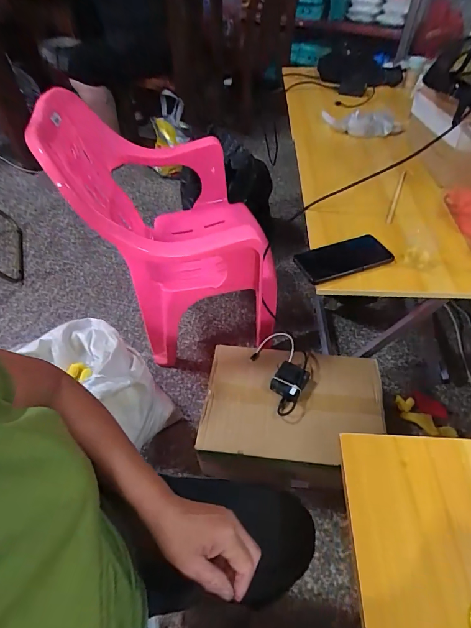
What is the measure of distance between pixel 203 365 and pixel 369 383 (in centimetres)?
49.6

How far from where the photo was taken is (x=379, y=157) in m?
1.089

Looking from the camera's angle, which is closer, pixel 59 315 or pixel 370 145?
pixel 370 145

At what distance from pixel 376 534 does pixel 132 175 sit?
192.3 cm

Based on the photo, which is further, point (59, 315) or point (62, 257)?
point (62, 257)

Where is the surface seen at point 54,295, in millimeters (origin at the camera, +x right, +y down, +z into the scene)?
(-682, -69, 1339)

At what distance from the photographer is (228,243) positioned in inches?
28.98

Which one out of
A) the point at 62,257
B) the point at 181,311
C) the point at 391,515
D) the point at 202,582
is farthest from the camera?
the point at 62,257

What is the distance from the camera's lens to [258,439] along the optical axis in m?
0.780

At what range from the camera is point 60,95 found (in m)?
0.803

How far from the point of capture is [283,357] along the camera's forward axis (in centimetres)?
91.9

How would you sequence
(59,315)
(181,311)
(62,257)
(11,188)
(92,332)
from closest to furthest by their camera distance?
(92,332), (181,311), (59,315), (62,257), (11,188)

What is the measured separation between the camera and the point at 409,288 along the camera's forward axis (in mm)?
576

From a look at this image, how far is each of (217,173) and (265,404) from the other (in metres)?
0.743

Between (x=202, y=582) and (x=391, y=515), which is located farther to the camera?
(x=391, y=515)

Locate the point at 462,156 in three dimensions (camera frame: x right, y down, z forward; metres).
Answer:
(0.457, -0.317, 0.713)

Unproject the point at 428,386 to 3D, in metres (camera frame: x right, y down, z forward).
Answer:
(0.564, 0.212, 1.035)

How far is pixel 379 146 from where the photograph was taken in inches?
40.86

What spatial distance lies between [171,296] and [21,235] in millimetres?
1072

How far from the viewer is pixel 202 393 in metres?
1.048

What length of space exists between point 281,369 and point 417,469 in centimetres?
46.1

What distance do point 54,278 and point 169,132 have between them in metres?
0.927

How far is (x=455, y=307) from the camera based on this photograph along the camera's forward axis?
1175mm
